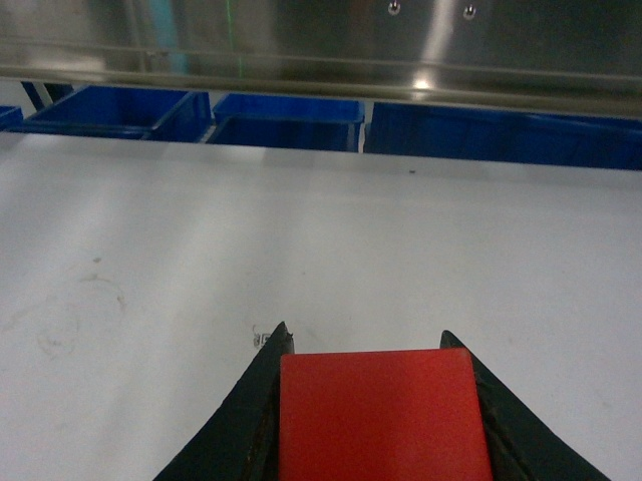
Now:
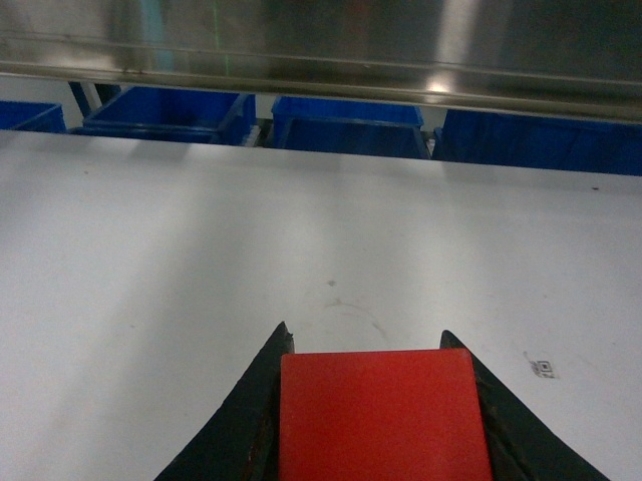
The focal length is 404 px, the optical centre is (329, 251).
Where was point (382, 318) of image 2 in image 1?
[130, 292]
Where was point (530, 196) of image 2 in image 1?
[342, 180]
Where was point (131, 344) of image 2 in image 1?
out of view
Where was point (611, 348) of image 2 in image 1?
[346, 323]
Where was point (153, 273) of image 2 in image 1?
out of view
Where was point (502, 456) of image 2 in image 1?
on the gripper
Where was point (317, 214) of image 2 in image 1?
[118, 198]
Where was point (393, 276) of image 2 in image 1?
[162, 254]
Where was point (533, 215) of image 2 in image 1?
[336, 198]
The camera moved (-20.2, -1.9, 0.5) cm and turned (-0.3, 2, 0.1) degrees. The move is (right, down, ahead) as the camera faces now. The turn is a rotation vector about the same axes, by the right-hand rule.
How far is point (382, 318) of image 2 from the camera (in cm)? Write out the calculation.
In image 1: (130, 292)
Lens distortion: small
Without the rotation = (130, 292) rotated by (0.3, -2, -0.1) degrees = (112, 291)
Parallax in x = 112 - 382 = -270 px
Pixels from centre = 112 - 329 = -217 px
Depth = (focal length × move right - pixels from centre × move ahead) / parallax = (404 × (-20.2) - (-217) × 0.5) / (-270) = (-8160.8 - (-108.5)) / (-270) = -8052.3 / (-270) = 29.8 cm
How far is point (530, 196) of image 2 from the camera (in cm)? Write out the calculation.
In image 1: (342, 180)
Lens distortion: small
Without the rotation = (342, 180) rotated by (0.3, -2, -0.1) degrees = (328, 178)
Parallax in x = 328 - 530 = -202 px
Pixels from centre = 328 - 329 = -1 px
Depth = (focal length × move right - pixels from centre × move ahead) / parallax = (404 × (-20.2) - (-1) × 0.5) / (-202) = (-8160.8 - (-0.5)) / (-202) = -8160.3 / (-202) = 40.4 cm
